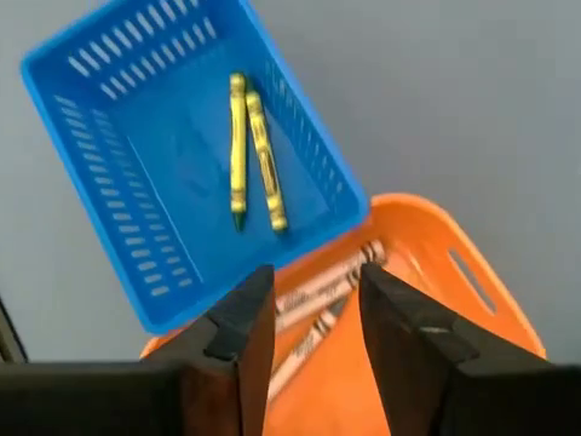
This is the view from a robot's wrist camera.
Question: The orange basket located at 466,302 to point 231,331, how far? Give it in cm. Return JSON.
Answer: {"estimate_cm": 15.0}

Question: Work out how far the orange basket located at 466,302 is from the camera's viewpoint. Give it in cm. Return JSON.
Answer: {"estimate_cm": 18.4}

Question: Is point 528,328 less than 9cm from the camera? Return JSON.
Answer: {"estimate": false}

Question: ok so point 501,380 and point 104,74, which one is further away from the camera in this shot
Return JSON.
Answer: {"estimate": "point 104,74"}

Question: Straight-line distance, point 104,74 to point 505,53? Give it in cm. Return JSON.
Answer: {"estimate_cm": 22.0}

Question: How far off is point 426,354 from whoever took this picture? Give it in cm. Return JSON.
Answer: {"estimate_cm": 7.1}

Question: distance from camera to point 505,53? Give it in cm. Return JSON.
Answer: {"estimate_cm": 21.6}

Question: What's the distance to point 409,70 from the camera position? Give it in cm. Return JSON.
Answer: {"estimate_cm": 22.2}

